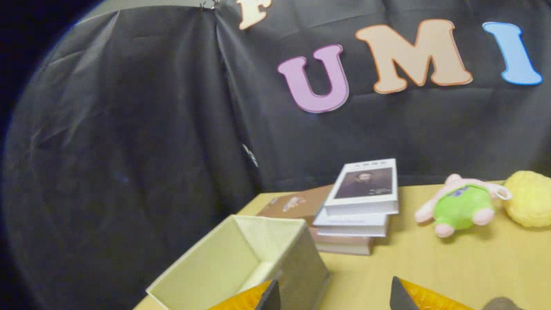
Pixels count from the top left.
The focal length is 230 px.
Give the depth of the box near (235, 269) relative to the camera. 17in
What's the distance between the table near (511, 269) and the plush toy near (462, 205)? 8in
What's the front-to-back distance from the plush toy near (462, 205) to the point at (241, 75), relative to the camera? 30in
